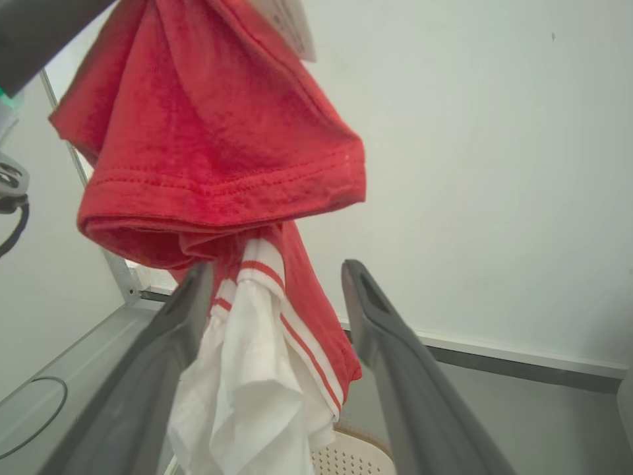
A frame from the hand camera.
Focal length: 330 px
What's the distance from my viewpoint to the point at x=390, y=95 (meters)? 0.524 m from the camera.
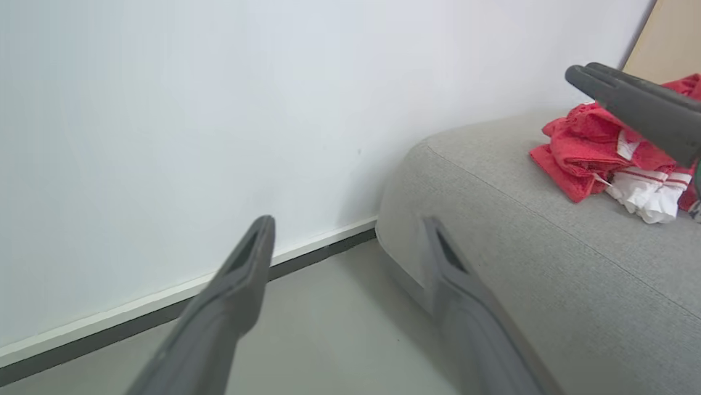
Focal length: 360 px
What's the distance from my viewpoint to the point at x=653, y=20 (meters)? 0.953 m from the camera.
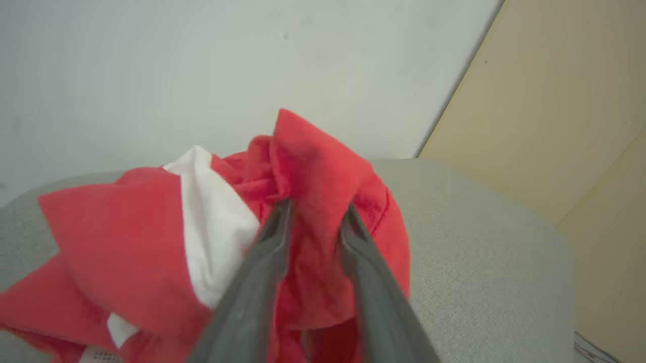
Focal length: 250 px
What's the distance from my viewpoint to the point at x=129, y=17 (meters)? 0.296 m from the camera.
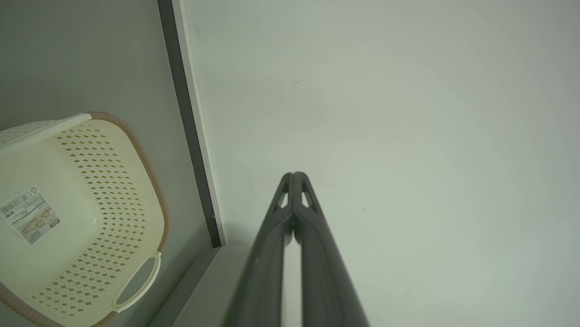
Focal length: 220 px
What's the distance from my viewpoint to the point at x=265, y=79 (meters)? 0.561 m from the camera.
